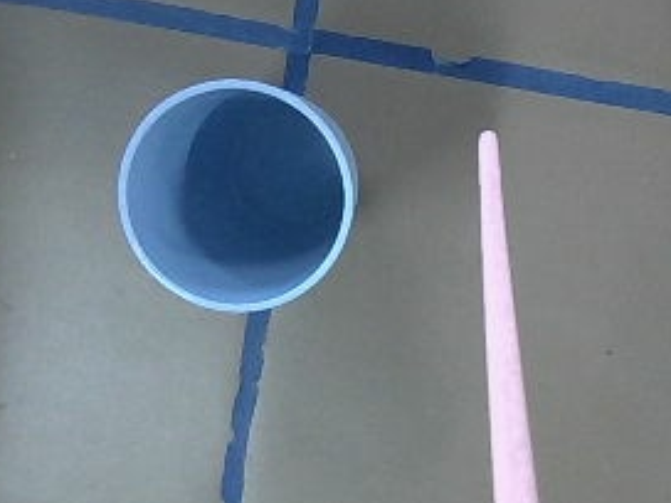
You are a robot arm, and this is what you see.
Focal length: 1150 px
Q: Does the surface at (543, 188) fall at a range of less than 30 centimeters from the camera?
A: No.
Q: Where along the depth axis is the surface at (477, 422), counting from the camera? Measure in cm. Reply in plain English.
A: The surface at (477, 422) appears at a camera distance of 49.6 centimeters.
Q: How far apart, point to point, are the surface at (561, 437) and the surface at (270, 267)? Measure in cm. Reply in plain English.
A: The surface at (270, 267) lies at a distance from the surface at (561, 437) of about 15.2 centimeters.
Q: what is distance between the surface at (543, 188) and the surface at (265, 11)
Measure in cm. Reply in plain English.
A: The surface at (265, 11) lies at a distance from the surface at (543, 188) of about 13.7 centimeters.
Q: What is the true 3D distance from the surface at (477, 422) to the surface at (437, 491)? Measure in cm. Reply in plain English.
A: The surface at (437, 491) lies at a distance from the surface at (477, 422) of about 3.6 centimeters.
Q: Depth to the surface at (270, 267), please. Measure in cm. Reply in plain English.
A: The distance from the camera to the surface at (270, 267) is 44.6 centimeters.
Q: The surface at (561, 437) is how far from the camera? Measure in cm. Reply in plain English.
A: The depth of the surface at (561, 437) is 49.3 centimeters.
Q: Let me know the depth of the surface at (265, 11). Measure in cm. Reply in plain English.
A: The distance from the camera to the surface at (265, 11) is 48.3 centimeters.
